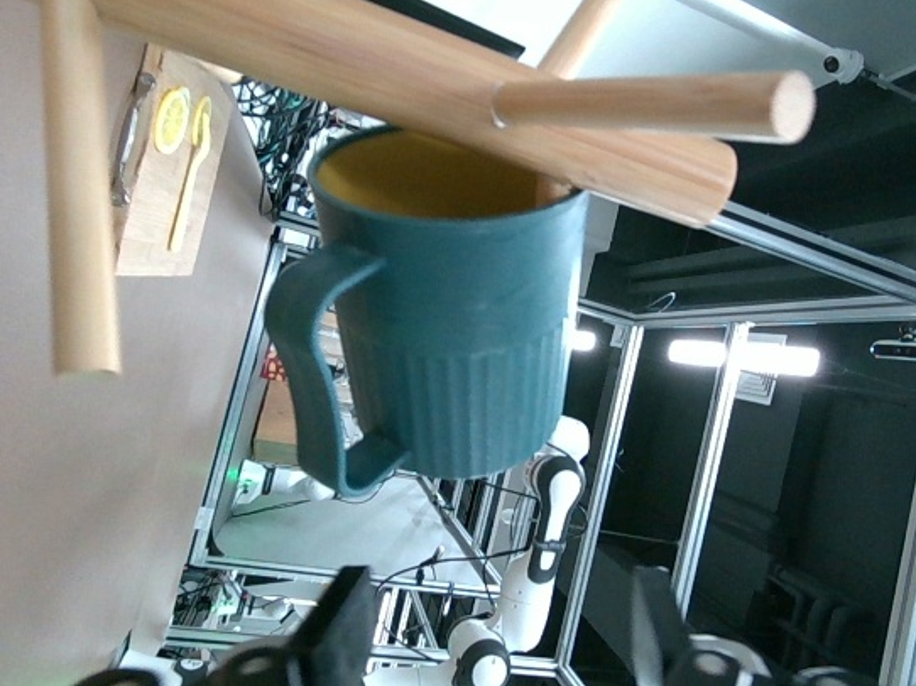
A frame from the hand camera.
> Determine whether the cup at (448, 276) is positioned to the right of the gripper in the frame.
No
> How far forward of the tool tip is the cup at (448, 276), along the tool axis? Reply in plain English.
Moving straight along its axis, the tool tip reaches the level of the cup at (448, 276) after 0.6 inches.
